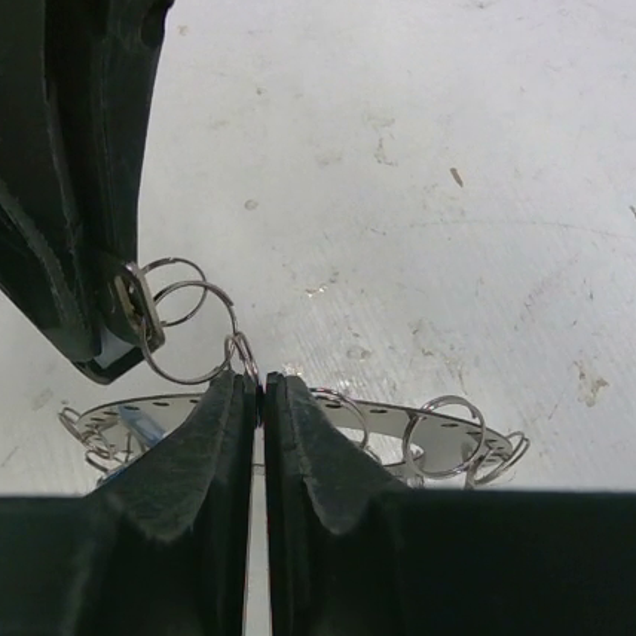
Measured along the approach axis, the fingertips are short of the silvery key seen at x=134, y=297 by 8 millimeters.
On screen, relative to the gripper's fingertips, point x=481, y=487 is lower.
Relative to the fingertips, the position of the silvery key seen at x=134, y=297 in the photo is higher.
